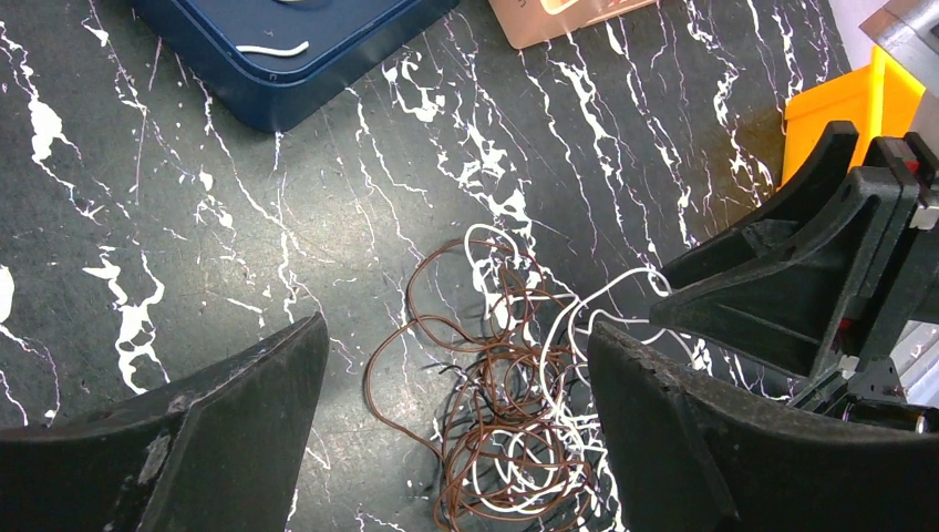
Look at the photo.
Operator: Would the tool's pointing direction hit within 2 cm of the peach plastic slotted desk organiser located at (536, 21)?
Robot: No
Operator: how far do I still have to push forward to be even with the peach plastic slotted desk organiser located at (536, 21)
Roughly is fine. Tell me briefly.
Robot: 24 cm forward.
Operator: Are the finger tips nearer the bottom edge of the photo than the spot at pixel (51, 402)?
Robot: No.
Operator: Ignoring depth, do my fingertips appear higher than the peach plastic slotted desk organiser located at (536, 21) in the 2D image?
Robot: No.
